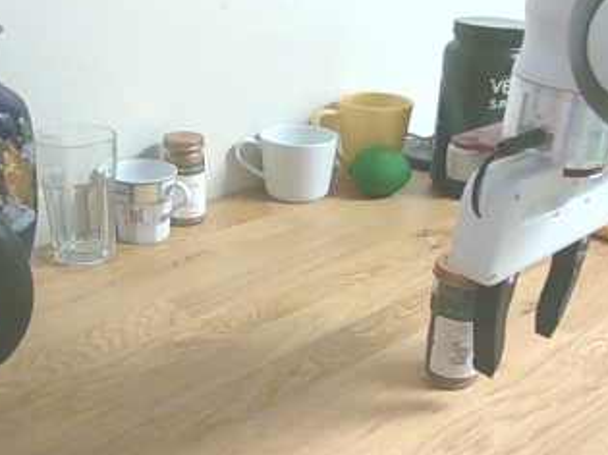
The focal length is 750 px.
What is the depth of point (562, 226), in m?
0.552
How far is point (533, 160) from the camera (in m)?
0.503
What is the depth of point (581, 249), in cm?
61.1
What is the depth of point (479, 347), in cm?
58.8
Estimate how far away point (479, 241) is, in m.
0.497
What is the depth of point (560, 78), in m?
0.485
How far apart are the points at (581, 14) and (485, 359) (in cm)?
29.0
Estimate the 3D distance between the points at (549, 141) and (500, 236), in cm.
7.3
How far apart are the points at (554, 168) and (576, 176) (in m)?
0.021
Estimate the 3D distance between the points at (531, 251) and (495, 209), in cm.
6.6
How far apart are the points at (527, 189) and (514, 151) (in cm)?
2.7
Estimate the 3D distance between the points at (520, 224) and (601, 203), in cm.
11.8
